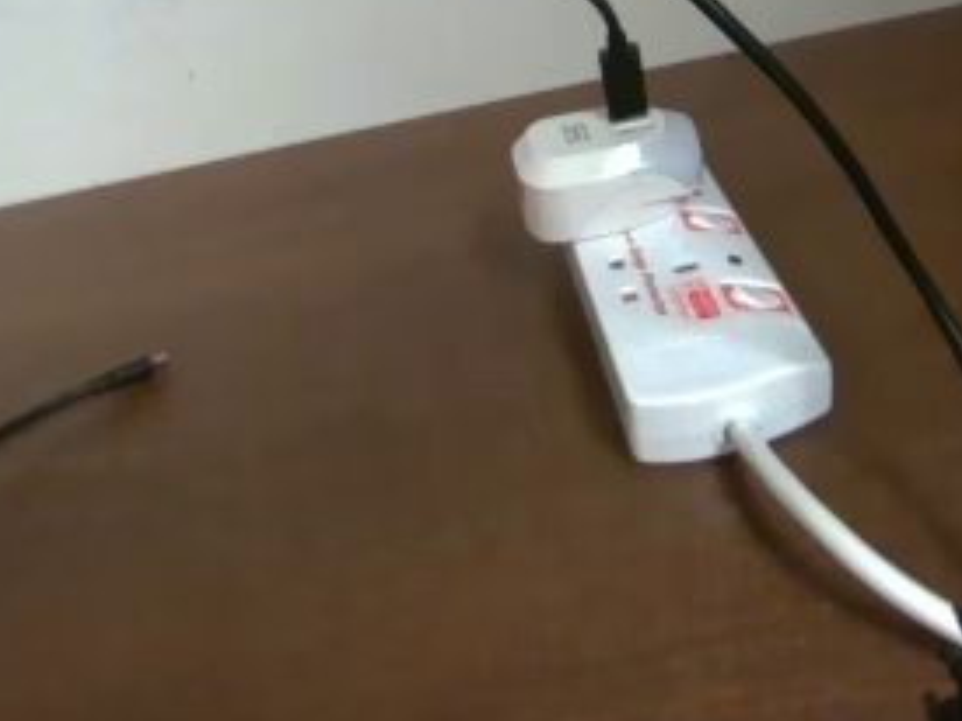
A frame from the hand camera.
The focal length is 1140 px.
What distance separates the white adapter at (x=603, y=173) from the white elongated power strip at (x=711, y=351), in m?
0.090 metres
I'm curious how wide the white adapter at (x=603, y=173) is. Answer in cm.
4.6 centimetres
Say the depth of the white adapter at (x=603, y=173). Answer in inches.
16.4 inches
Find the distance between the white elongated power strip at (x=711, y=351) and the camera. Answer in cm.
35.4 centimetres
